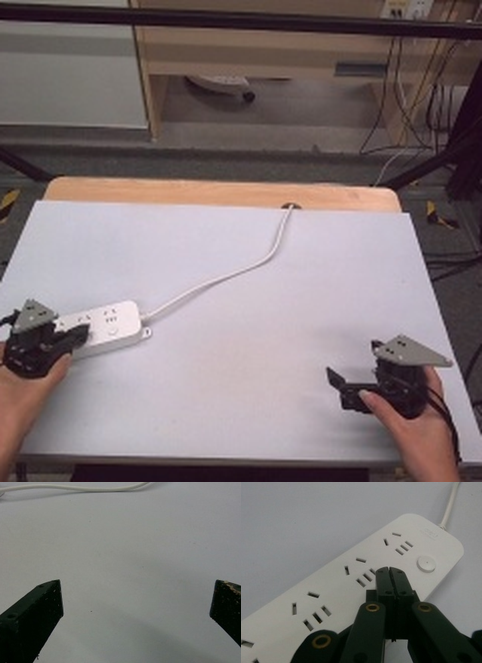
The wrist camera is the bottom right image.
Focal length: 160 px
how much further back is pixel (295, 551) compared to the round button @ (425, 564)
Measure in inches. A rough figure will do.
2 inches
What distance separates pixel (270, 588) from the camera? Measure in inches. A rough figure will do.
6 inches
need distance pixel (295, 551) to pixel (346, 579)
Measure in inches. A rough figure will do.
3 inches
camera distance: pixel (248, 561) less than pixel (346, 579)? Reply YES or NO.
NO
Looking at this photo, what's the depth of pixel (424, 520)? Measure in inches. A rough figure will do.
6 inches
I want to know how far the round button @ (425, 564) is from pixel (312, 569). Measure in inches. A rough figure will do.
4 inches
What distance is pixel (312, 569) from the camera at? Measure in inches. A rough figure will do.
6 inches
